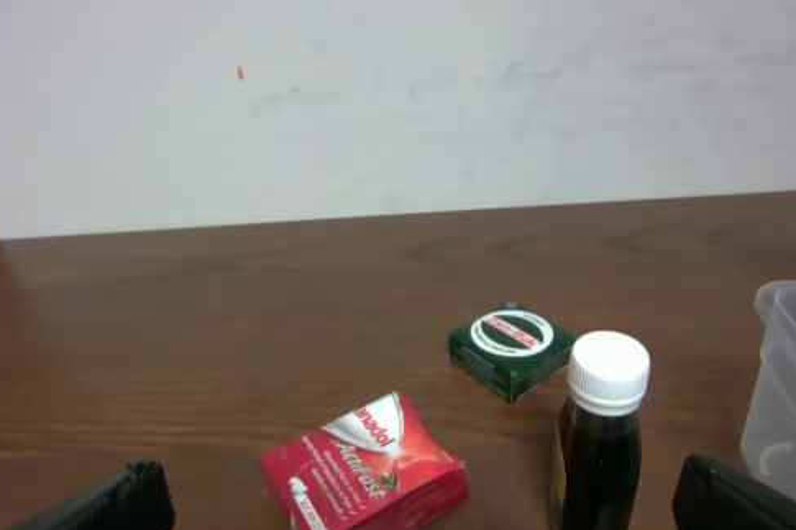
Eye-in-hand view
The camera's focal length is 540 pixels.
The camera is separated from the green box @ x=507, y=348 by 35.6 cm.
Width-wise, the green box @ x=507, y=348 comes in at 6.5 cm.
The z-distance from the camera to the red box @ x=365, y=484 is 25.9 cm.
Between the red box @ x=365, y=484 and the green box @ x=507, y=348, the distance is 14.2 cm.
